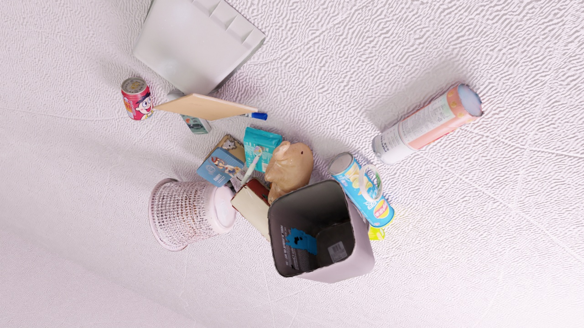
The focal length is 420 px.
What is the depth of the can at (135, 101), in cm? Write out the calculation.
Edges: (132, 77), (142, 120)
True size parallel to the image plane ≈ 10.9 cm
Size in pixels = √((142 - 132)² + (120 - 77)²) = 44 px
Depth = focal length · true size / size in pixels = 420 · 10.9 / 44 = 104.0 cm
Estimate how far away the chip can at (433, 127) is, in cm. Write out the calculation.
Edges: (374, 153), (478, 95)
True size parallel to the image plane ≈ 22.8 cm
Size in pixels = √((478 - 374)² + (153 - 95)²) = 119 px
Depth = focal length · true size / size in pixels = 420 · 22.8 / 119 = 80.5 cm
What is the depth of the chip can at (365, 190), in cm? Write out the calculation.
Edges: (338, 154), (392, 220)
True size parallel to the image plane ≈ 20.6 cm
Size in pixels = √((392 - 338)² + (220 - 154)²) = 85 px
Depth = focal length · true size / size in pixels = 420 · 20.6 / 85 = 101.8 cm
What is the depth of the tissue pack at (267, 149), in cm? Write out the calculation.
Edges: (265, 130), (255, 170)
True size parallel to the image plane ≈ 10.0 cm
Size in pixels = √((265 - 255)² + (170 - 130)²) = 41 px
Depth = focal length · true size / size in pixels = 420 · 10.0 / 41 = 102.4 cm
